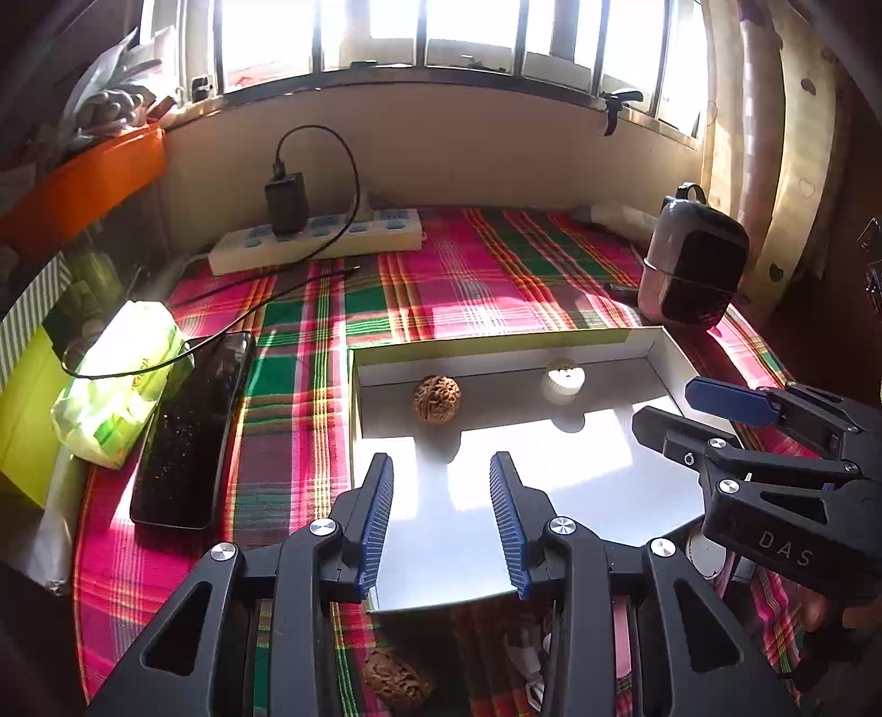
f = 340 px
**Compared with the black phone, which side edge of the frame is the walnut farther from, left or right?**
Left

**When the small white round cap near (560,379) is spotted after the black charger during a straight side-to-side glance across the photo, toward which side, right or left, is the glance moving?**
Right

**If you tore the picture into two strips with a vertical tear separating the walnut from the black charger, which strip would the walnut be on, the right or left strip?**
Right

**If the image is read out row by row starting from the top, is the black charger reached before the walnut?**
Yes

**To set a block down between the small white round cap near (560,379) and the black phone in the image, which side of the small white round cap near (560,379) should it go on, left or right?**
Left

